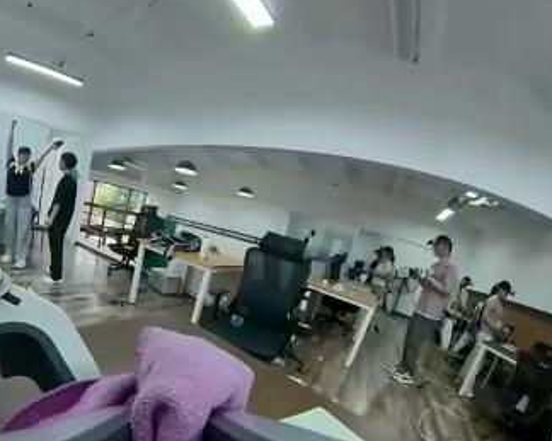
[request] Is distance camera to the purple cloth at pixel column 181, row 411 smaller than 0.1 m? Write 1 for yes and 0 for no.
[reply] 1
[request] From the camera's point of view, how much farther is the point at column 96, row 130 than the point at column 355, row 295?
[reply] 1.6 m farther.
[request] Estimate the distance between the camera and the point at column 169, row 85.
[reply] 3.9 m or so.
[request] Depth of the point at column 45, row 82 from the viewer?
[reply] The point at column 45, row 82 sits about 3.6 m away.
